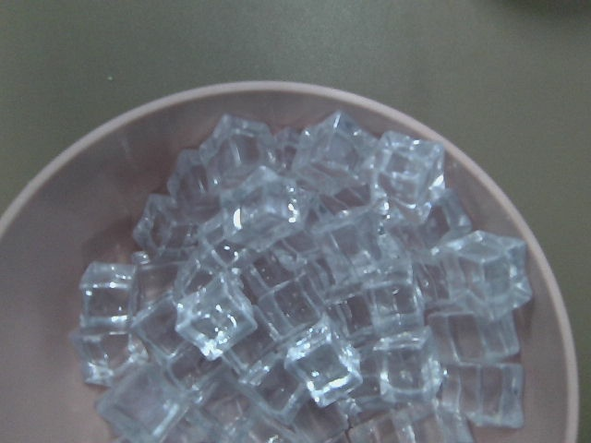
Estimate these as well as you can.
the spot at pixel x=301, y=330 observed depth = 17.4 centimeters.
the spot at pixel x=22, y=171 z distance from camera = 23.8 centimeters.
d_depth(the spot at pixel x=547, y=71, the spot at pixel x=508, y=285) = 10.7 centimeters.
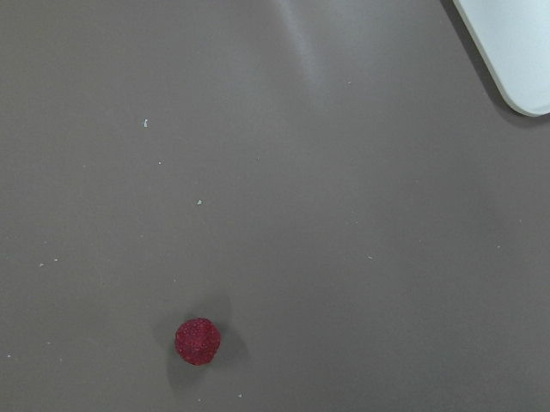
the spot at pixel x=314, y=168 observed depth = 35.1 centimeters.
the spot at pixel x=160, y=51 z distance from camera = 35.0 centimeters.
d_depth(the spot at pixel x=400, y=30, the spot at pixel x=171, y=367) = 12.1 centimeters.
